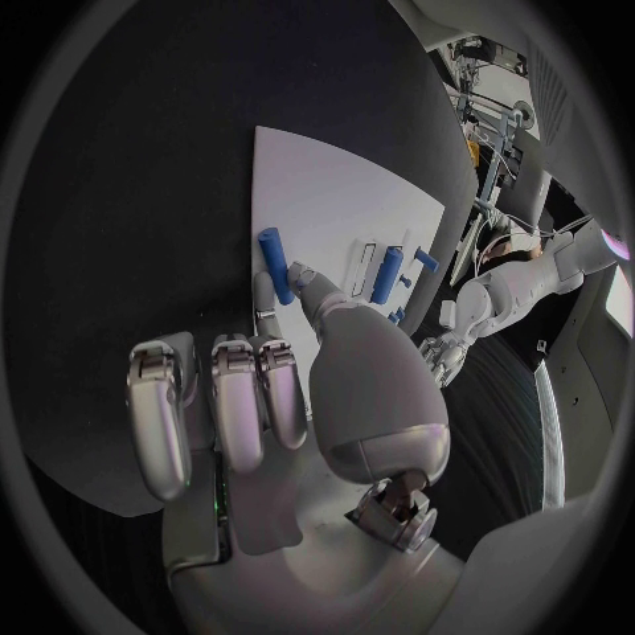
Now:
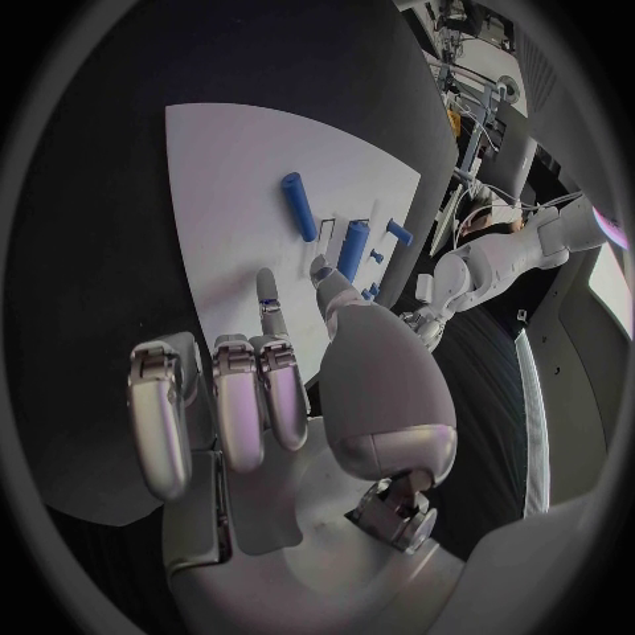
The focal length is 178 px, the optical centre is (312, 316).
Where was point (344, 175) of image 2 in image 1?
[383, 205]
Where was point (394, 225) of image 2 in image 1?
[421, 253]
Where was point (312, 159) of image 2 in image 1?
[361, 190]
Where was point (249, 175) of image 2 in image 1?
[313, 197]
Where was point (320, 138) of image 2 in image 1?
[368, 173]
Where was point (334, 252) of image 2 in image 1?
[371, 273]
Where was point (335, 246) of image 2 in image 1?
[373, 268]
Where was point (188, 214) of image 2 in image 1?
[263, 222]
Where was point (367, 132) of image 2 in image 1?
[402, 169]
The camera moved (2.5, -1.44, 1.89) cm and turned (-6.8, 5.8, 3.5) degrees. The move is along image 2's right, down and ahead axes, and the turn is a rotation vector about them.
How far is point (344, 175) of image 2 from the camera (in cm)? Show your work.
In image 1: (383, 205)
Lens distortion: too large to triangulate
Depth ≈ 15.3 cm
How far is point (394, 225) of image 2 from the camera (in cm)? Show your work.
In image 1: (421, 253)
Lens distortion: too large to triangulate
Depth ≈ 25.3 cm
